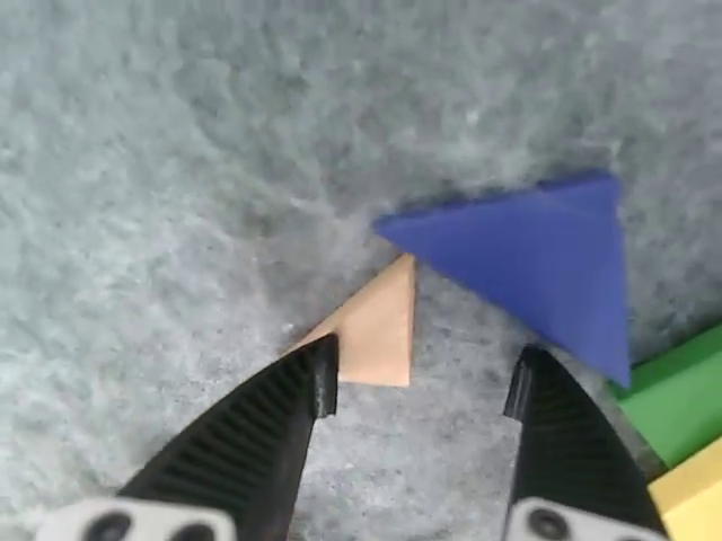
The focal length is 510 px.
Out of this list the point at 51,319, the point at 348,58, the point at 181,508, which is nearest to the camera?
the point at 181,508

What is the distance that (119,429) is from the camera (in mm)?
146

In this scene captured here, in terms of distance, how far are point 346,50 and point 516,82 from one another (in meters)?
0.033

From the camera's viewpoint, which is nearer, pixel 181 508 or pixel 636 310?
pixel 181 508

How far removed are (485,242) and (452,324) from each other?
0.025m

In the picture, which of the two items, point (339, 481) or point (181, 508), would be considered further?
point (339, 481)

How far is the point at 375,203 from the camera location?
11.1 cm

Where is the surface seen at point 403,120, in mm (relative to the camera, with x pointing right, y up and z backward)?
(10, 29, -103)

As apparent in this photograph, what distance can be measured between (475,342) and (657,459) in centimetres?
5.8

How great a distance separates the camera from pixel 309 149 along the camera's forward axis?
10.8 cm

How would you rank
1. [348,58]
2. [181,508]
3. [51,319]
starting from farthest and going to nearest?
[51,319] > [348,58] > [181,508]

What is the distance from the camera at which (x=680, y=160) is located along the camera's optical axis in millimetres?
102

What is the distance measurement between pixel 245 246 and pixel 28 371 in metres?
0.075

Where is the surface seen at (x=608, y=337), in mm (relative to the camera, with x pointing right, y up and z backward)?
(54, -16, -109)

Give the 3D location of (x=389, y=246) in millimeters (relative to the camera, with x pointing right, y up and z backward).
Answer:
(8, 4, -115)

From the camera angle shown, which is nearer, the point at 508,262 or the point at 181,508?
the point at 181,508

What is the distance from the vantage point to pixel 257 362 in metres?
0.133

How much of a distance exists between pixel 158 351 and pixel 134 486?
0.059 metres

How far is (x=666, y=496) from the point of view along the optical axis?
0.118 metres

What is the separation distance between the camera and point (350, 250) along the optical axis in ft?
0.383

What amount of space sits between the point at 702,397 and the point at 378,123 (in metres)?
0.092

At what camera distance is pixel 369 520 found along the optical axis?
0.499 ft

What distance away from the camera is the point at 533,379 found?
110 mm
